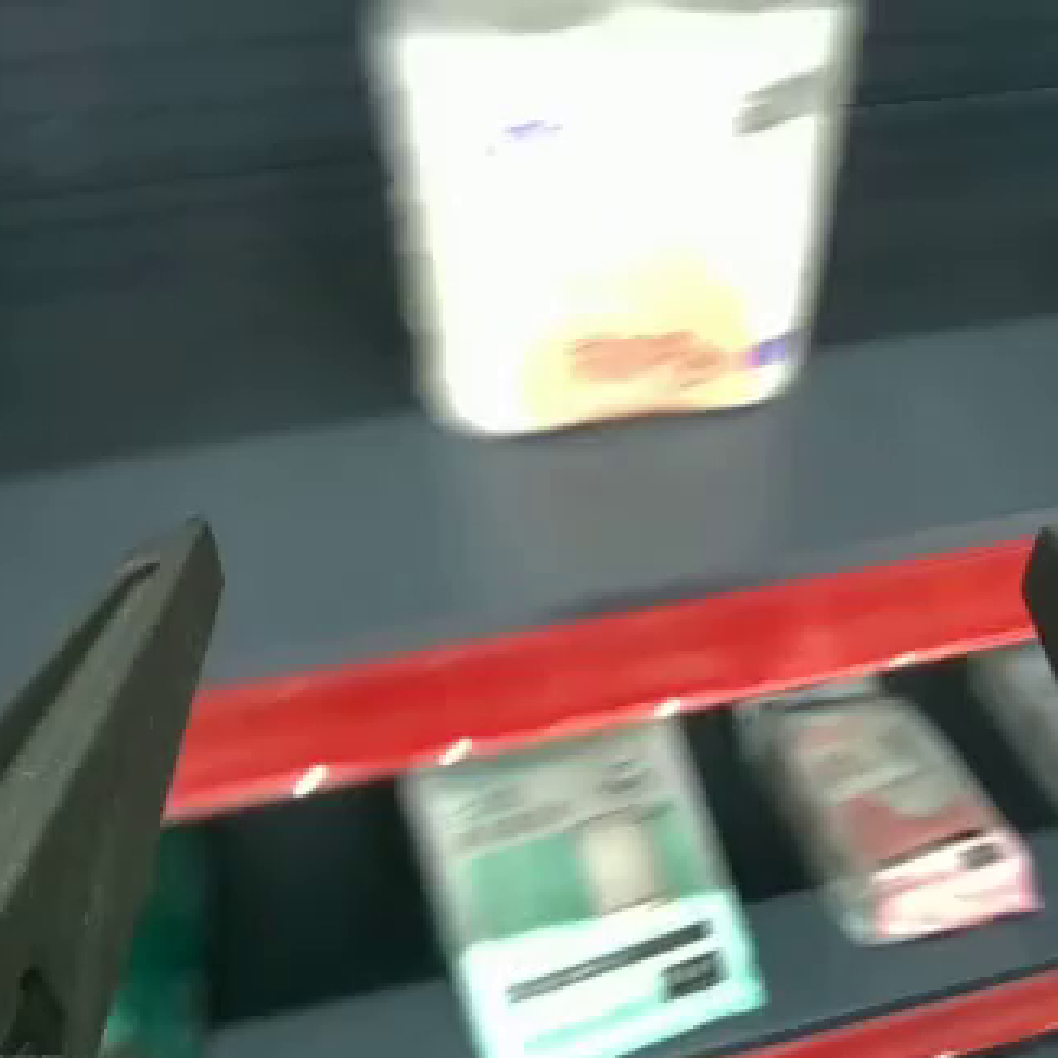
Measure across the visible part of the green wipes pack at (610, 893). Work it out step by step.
Physical span ≈ 17.7 cm
Edge pixels: (448, 941), (720, 862)
Span in the image = √((720 − 448)² + (941 − 862)²) = 283 px
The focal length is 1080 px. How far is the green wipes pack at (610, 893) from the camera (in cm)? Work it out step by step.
Distance = focal length × physical span ÷ span in the image = 1080 × 17.7 ÷ 283 = 67.5 cm
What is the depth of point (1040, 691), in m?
0.827
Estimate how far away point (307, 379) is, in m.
0.488
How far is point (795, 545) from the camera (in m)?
0.385
